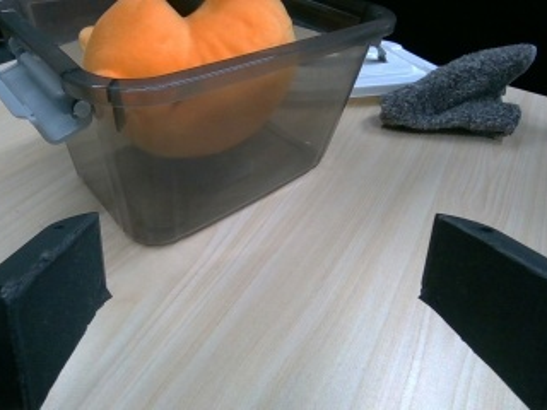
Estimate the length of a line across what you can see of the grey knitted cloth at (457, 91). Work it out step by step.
Physical size ≈ 7.8 cm
Endpoints: (454, 129), (460, 56)
Apparent size = sqrt((460 - 454)^2 + (129 - 56)^2) = 73 px
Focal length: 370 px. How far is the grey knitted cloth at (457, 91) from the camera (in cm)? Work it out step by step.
Distance from the camera = focal length * physical size / apparent size = 370 * 7.8 / 73 = 39.5 cm
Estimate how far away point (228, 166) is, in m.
0.245
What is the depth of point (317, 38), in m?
0.216
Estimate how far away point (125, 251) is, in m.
0.254
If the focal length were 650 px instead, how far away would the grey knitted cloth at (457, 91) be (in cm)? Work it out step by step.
Distance from the camera = focal length * physical size / apparent size = 650 * 7.8 / 73 = 69.5 cm
